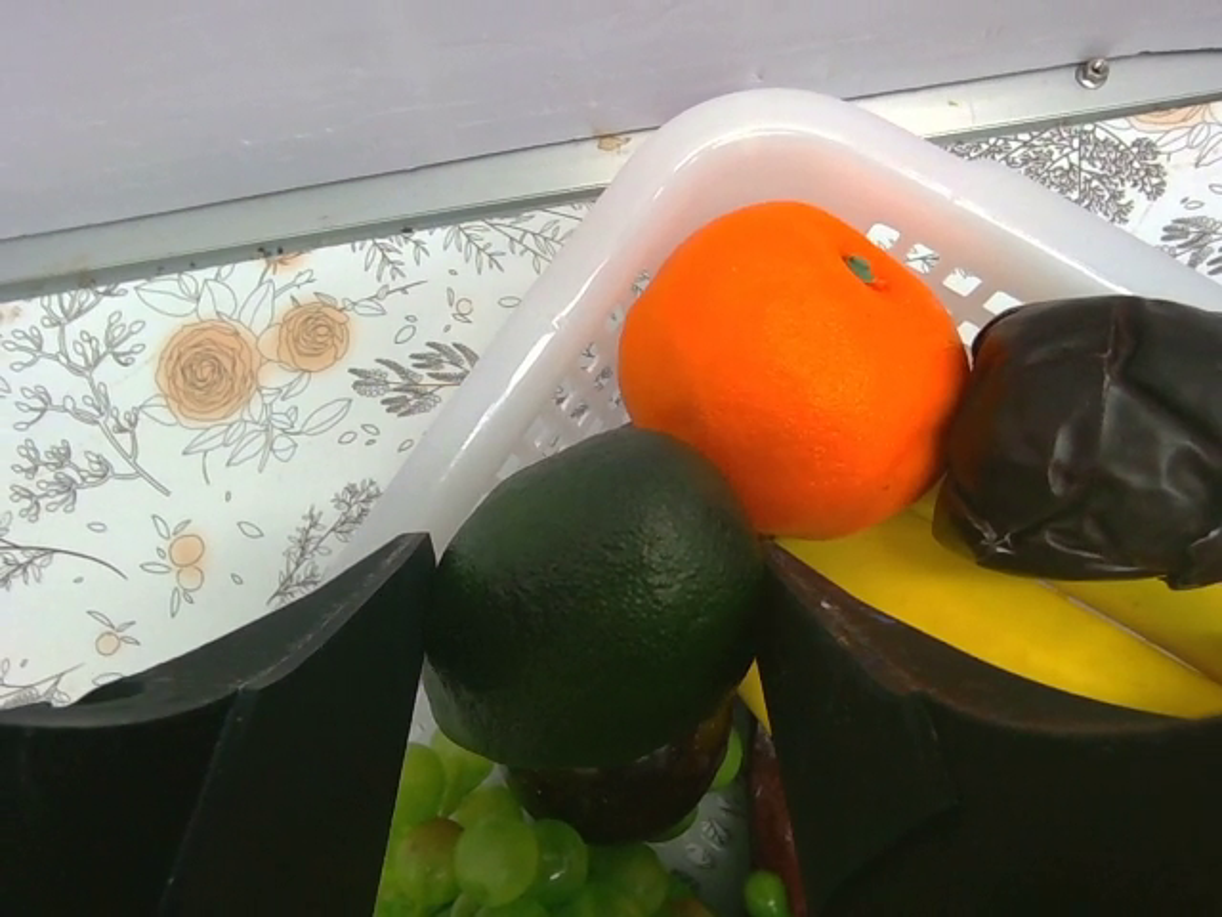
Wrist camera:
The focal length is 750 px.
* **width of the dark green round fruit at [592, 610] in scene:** 7cm
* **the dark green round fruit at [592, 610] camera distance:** 12cm
